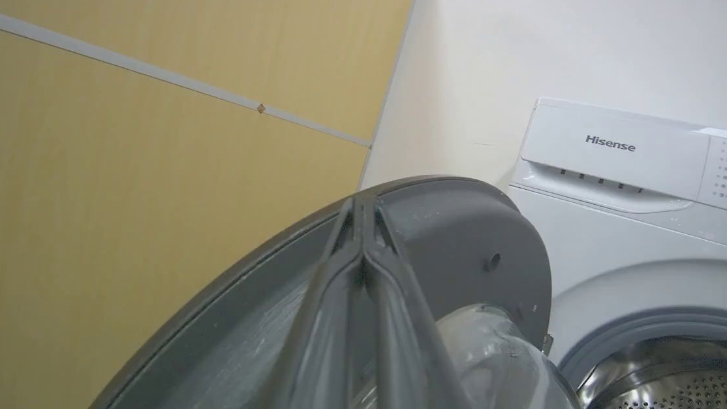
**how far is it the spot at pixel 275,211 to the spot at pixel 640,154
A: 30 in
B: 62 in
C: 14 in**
A

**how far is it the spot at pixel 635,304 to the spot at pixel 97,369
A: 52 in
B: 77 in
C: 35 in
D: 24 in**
C

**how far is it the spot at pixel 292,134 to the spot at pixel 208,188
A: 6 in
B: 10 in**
B

